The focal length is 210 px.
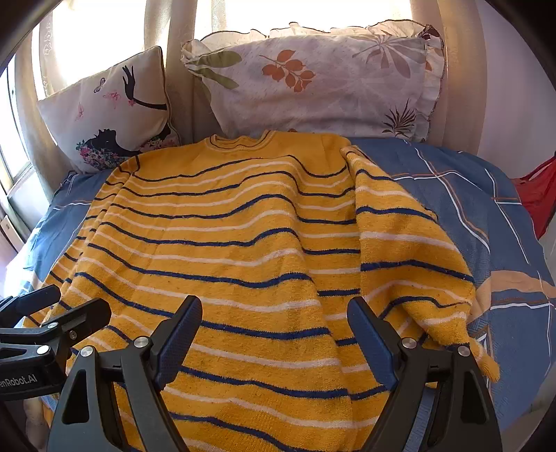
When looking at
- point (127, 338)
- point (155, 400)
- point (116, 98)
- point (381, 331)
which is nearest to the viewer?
point (155, 400)

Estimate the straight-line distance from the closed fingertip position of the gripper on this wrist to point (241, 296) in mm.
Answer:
49

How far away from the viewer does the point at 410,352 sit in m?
0.061

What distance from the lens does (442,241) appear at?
131 millimetres

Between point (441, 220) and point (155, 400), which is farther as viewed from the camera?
point (441, 220)

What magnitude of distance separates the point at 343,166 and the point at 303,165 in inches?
2.34

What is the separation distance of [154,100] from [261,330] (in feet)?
1.360

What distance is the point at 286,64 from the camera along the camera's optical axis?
0.873 feet

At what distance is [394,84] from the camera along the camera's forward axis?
0.267m

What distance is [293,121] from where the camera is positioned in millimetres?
360

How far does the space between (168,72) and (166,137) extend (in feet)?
0.492

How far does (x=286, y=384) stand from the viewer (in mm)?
118

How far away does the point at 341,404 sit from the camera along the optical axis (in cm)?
9.3

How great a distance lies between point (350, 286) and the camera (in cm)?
16.8

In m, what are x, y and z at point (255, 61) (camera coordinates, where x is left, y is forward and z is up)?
(0.034, 0.266, 0.291)

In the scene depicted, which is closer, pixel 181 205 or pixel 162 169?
pixel 181 205

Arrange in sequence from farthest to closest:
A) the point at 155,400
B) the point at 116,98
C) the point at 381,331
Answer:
1. the point at 116,98
2. the point at 381,331
3. the point at 155,400

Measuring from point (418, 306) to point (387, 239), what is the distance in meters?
0.056

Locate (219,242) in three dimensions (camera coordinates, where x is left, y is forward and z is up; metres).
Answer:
(0.056, 0.210, -0.005)

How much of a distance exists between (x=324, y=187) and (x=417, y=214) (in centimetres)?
13.2

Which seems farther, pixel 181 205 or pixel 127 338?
pixel 181 205

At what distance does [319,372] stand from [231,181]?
0.230 metres

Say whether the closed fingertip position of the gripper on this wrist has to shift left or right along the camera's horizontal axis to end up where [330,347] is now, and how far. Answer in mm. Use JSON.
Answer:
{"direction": "right", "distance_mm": 32}

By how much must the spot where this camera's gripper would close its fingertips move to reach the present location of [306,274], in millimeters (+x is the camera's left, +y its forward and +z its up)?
(-21, 28, 9)

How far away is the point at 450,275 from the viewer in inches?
5.04

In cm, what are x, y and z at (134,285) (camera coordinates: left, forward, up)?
(14.5, 18.2, -4.9)

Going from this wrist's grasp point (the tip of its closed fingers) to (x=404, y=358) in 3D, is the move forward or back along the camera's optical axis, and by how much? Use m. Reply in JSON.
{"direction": "back", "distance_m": 0.069}
